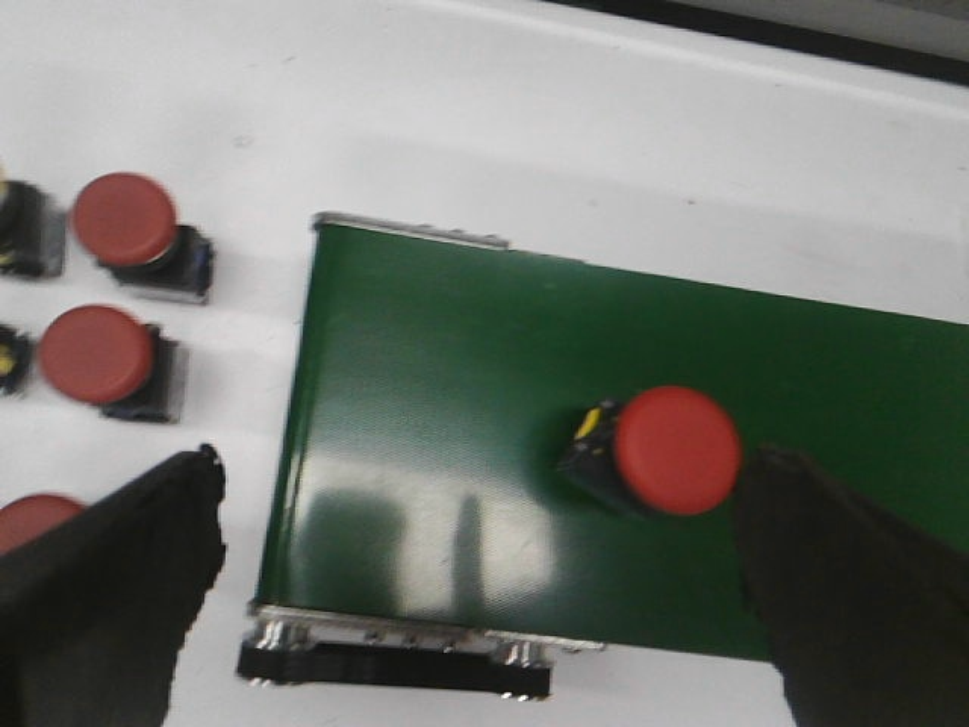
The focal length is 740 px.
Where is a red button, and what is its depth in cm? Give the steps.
Pixel: (677, 443)
Edge pixels: (678, 386), (678, 514)
Apparent span = 514 - 386 = 128 px
True span ~ 3.8 cm
Depth = focal length * true span / apparent span = 740 * 3.8 / 128 = 22.0 cm
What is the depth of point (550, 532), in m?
0.282
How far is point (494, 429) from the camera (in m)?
0.288
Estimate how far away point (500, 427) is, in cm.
28.8
